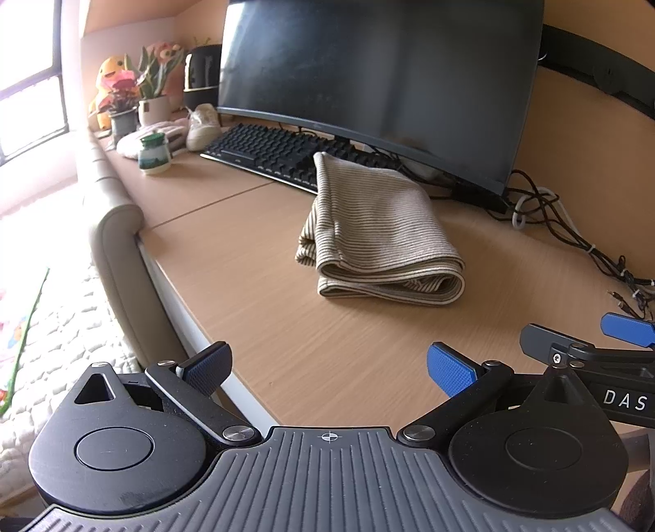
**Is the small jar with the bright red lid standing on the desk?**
There is a small jar standing on the desk, but its lid is green rather than red.

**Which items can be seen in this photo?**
The photo shows a monitor, a keyboard, a folded cloth, cables, a small jar, potted plants, plush toys, a bed and a gripper.

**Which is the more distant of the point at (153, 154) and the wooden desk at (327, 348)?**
the point at (153, 154)

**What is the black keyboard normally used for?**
A keyboard is normally used for typing text and entering commands into a computer.

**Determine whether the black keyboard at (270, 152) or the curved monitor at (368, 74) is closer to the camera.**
the curved monitor

